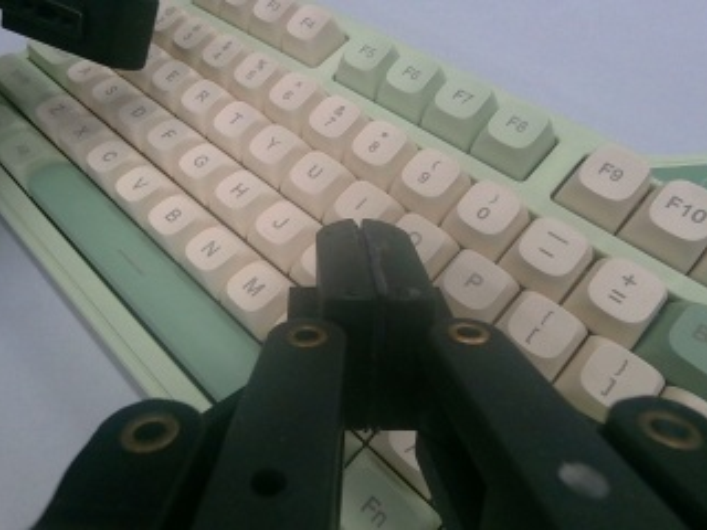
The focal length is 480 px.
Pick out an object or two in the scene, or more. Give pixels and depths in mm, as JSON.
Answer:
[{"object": "keyboard", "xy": [299, 166], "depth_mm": 145}]

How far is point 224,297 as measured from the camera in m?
0.129

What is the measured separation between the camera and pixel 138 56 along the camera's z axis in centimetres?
14.5

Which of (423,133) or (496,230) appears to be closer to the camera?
(496,230)

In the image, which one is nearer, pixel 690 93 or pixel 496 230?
pixel 496 230

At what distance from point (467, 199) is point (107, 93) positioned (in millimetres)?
136

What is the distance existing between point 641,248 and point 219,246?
4.40 inches

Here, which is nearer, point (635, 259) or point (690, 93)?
point (635, 259)

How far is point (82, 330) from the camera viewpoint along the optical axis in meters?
0.155

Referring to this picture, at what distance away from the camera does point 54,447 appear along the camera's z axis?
0.450ft

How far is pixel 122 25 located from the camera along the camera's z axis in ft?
0.448

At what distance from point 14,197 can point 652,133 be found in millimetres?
232

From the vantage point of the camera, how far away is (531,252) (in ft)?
0.401

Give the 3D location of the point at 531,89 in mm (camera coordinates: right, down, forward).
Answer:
(73, -72, 201)

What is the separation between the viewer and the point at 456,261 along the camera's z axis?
0.125 meters

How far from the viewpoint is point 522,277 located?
0.124m

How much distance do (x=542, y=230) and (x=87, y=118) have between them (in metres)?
0.156

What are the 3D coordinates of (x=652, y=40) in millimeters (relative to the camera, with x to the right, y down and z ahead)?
(126, -94, 209)
